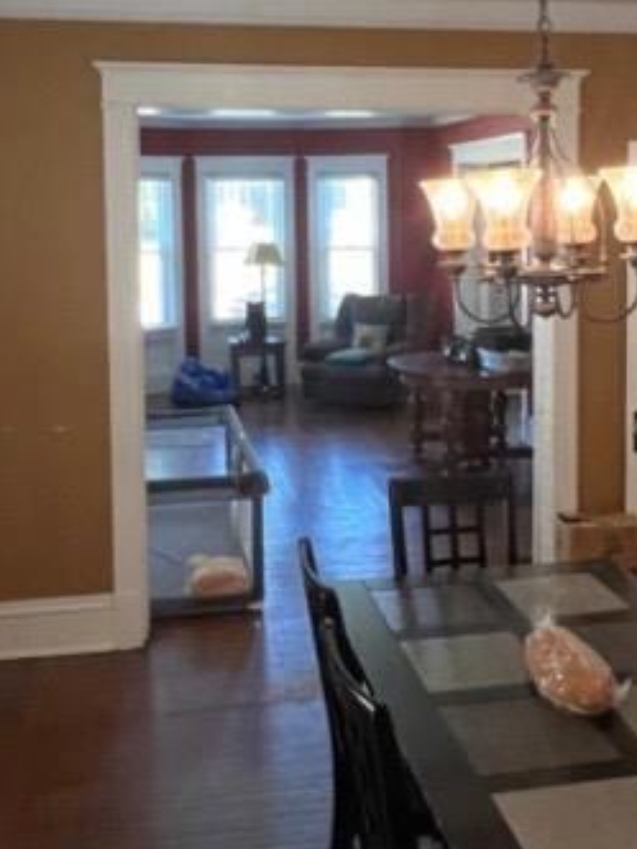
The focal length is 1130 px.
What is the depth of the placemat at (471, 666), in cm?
277.9
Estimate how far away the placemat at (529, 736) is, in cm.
238.3
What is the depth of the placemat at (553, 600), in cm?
321.9
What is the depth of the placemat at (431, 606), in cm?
313.9
